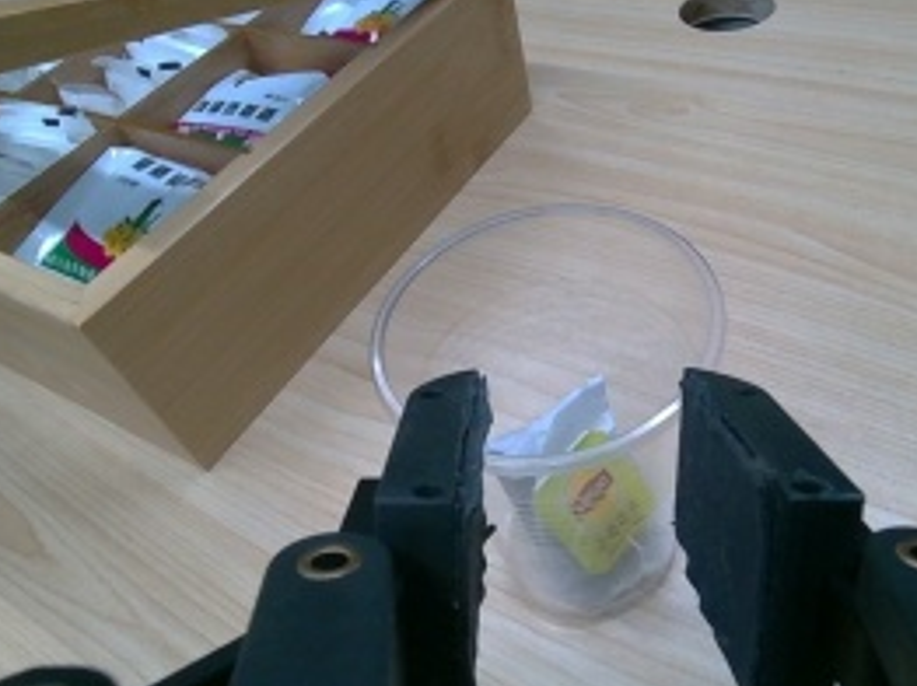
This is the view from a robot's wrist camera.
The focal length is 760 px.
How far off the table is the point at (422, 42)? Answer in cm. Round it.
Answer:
7 cm
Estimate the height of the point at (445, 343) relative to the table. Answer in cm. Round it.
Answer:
7 cm
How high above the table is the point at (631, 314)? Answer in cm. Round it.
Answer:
7 cm
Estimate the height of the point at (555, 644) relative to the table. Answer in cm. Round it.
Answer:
0 cm
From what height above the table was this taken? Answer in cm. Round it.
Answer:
20 cm
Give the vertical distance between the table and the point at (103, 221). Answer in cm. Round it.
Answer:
7 cm
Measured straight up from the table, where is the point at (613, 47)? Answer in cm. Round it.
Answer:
0 cm
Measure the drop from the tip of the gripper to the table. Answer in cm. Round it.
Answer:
11 cm
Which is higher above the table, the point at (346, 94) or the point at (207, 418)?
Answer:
the point at (346, 94)
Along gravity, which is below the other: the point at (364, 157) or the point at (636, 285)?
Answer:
the point at (364, 157)
